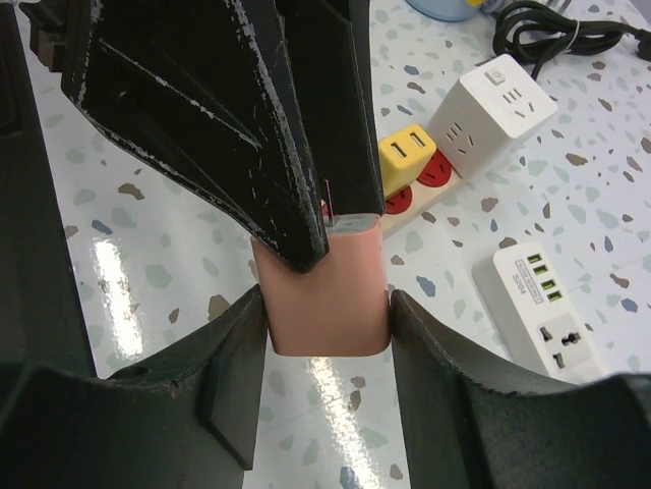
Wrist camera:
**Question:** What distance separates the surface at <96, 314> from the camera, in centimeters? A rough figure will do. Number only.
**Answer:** 26

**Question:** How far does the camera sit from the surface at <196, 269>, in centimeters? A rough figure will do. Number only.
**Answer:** 28

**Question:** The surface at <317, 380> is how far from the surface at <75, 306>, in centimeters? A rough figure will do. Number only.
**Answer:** 16

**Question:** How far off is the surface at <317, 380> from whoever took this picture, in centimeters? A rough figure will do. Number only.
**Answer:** 27

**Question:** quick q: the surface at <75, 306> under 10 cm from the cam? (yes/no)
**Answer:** no

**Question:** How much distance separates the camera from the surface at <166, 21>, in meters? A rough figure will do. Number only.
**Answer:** 0.10

